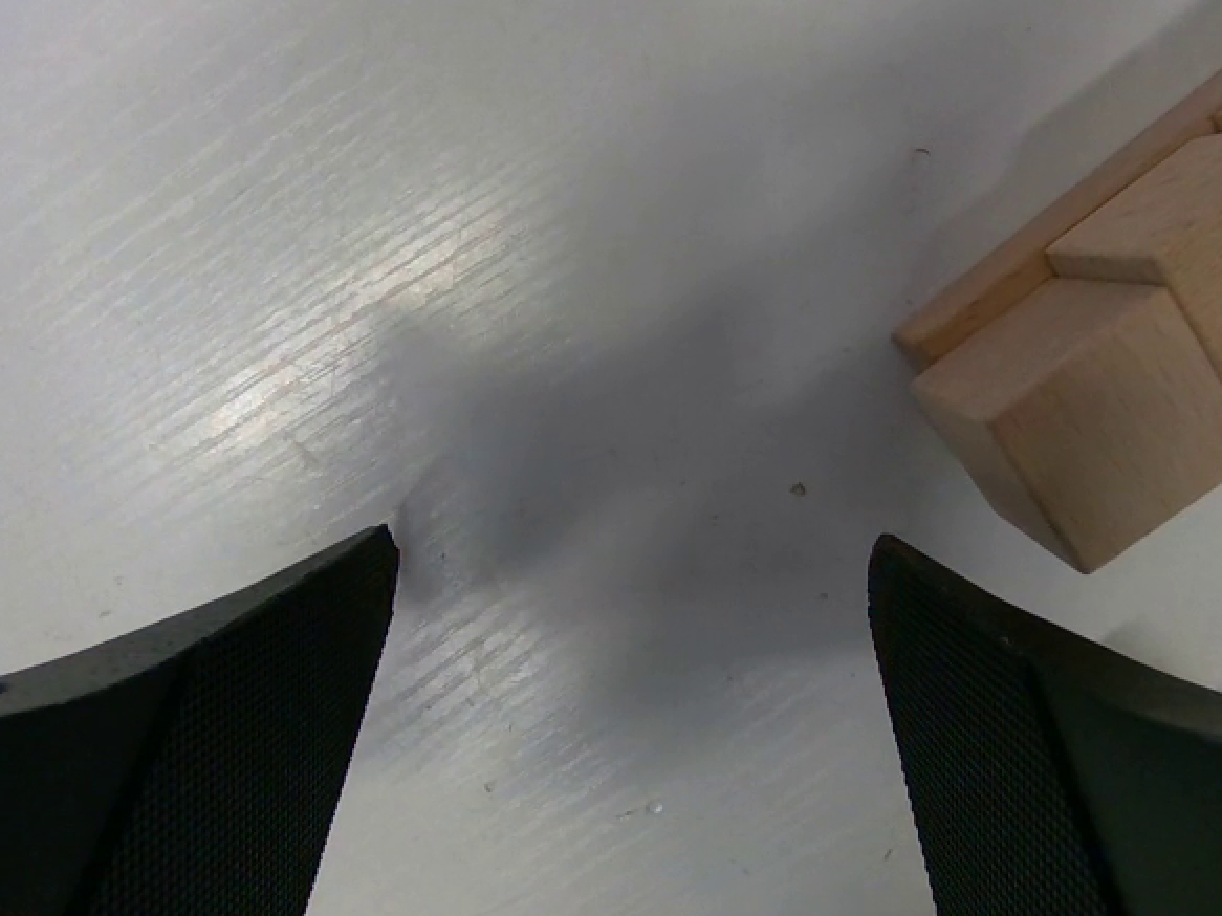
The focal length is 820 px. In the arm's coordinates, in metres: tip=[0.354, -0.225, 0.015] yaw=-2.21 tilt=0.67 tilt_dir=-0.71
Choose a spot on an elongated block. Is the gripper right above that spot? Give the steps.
Elongated block: pixel (1084, 409)
Going straight down, the gripper lands at: (626, 532)
Offset right in the image ≈ 0.061 m
Offset up in the image ≈ 0.030 m
Image right, in the arm's axes = (cos(yaw), sin(yaw)) = (cos(-2.21), sin(-2.21)) = (-0.597, -0.803)
Image up, in the arm's axes = (-sin(yaw), cos(yaw)) = (0.803, -0.597)
Move = offset right × image right + offset up × image up = 0.061 × (-0.597, -0.803) + 0.030 × (0.803, -0.597) = (-0.012, -0.067) m
Goal = tip + move = (0.354, -0.225) + (-0.012, -0.067) = (0.342, -0.292) m
Length of the move = √((-0.012)² + (-0.067)²) = 0.068 m
Lined up (within 0.02 m)? 0.068 ≥ 0.02, so no
